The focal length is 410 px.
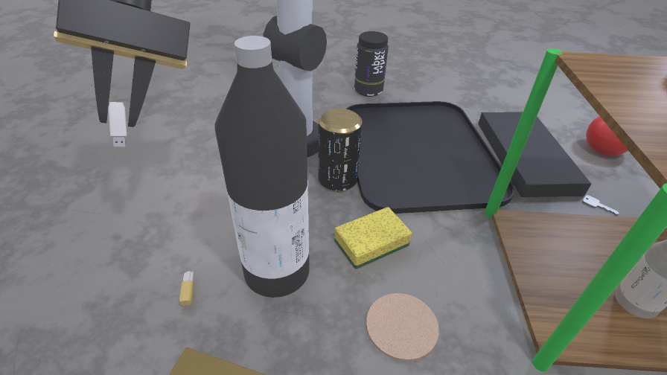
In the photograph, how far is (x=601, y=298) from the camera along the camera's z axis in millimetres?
358

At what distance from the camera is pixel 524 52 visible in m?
1.12

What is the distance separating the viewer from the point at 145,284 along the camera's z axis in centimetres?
52.4

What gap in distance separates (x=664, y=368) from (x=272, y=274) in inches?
17.81

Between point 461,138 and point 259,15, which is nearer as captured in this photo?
point 461,138

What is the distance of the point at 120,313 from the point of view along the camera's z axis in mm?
492

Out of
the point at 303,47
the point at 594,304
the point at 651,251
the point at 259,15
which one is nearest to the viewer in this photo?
the point at 594,304

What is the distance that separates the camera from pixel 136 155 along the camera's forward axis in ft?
2.39

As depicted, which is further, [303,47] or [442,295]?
[303,47]

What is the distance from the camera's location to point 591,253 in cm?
57.2

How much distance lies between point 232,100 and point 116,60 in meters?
0.83

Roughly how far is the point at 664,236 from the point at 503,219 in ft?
0.77

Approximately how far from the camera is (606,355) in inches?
18.11

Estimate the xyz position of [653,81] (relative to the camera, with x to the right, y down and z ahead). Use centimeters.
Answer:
(32.7, -10.8, 41.4)

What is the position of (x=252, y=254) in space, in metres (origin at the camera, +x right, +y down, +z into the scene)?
(-0.092, 0.076, 0.464)

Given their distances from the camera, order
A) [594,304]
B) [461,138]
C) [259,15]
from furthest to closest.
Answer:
[259,15] → [461,138] → [594,304]

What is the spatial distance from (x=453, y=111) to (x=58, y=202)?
74.9 cm

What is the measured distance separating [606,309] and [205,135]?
0.69 meters

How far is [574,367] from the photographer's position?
0.46 metres

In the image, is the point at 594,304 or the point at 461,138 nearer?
the point at 594,304

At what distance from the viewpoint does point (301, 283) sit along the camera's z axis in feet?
1.72

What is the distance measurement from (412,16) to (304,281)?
1.07m

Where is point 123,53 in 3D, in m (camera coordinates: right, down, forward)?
(-0.227, -0.145, 0.439)
